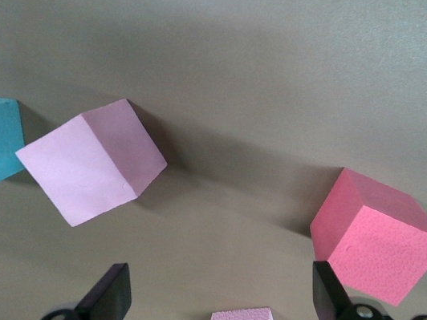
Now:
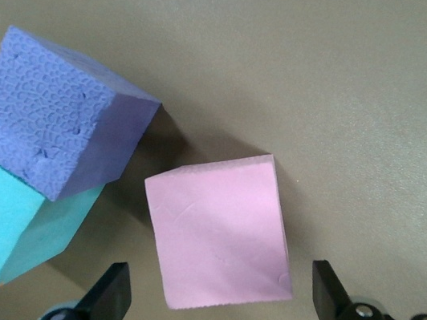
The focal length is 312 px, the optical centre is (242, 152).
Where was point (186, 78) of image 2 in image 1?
[50, 69]
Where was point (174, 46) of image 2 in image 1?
[28, 46]
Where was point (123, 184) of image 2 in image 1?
hidden
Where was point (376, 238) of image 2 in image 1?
[235, 137]
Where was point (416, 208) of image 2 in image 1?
[253, 104]
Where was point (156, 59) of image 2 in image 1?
[22, 62]
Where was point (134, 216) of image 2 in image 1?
hidden
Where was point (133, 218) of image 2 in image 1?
hidden
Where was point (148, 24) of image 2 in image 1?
[2, 36]
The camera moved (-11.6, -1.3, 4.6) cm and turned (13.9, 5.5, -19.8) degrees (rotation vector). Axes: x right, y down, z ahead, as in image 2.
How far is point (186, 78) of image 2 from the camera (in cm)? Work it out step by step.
Match in image 1: (50, 69)
Lens distortion: small
With the camera's turn undone = (50, 69) rotated by (-13.9, -5.5, 19.8) degrees = (47, 78)
Parallax in x = 47 − 186 = -139 px
Pixels from centre = 47 − 242 = -195 px
Depth = (focal length × move right − pixels from centre × move ahead) ÷ parallax = (312 × (-11.6) − (-195) × 4.6) ÷ (-139) = (-3619.2 − (-897)) ÷ (-139) = -2722.2 ÷ (-139) = 19.6 cm
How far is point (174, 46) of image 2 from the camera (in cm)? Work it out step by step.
Match in image 1: (28, 46)
Lens distortion: small
With the camera's turn undone = (28, 46) rotated by (-13.9, -5.5, 19.8) degrees = (37, 51)
Parallax in x = 37 − 174 = -137 px
Pixels from centre = 37 − 242 = -205 px
Depth = (focal length × move right − pixels from centre × move ahead) ÷ parallax = (312 × (-11.6) − (-205) × 4.6) ÷ (-137) = (-3619.2 − (-943)) ÷ (-137) = -2676.2 ÷ (-137) = 19.5 cm
